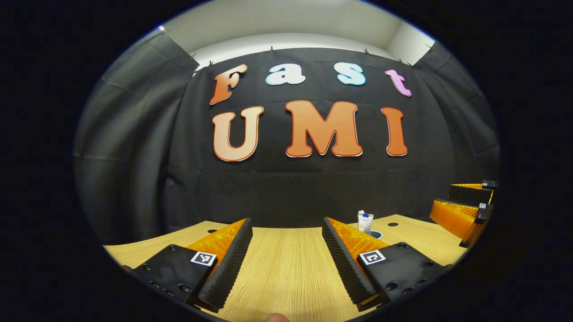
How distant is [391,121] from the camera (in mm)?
630

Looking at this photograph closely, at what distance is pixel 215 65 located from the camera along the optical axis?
0.822 meters

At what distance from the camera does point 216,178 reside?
2.384 ft

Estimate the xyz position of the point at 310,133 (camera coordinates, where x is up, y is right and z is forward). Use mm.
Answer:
(177, 122, 677)

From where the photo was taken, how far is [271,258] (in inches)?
14.39

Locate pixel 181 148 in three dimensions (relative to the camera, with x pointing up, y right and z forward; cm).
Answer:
(11.9, -67.7, 74.0)

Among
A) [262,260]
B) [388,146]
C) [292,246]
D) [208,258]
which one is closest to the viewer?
[208,258]

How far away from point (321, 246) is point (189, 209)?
80.2 cm

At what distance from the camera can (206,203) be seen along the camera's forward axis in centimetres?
72.9

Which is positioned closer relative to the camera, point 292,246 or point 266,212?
point 292,246

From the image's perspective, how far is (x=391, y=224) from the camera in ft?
1.663

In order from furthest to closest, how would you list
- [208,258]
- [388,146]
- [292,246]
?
[388,146] → [292,246] → [208,258]

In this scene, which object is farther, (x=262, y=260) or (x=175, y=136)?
(x=175, y=136)

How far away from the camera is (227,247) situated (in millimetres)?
79

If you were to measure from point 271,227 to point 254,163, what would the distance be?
0.393 m

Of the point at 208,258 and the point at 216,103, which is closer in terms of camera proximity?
the point at 208,258

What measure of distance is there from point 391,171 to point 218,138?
98.9cm

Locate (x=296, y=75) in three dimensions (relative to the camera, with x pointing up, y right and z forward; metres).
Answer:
(0.637, 0.063, 0.733)

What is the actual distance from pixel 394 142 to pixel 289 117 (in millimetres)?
609

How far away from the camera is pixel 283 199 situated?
2.242 ft

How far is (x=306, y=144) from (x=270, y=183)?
10.89 inches

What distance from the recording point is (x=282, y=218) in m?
0.682

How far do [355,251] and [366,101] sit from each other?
87.2 cm
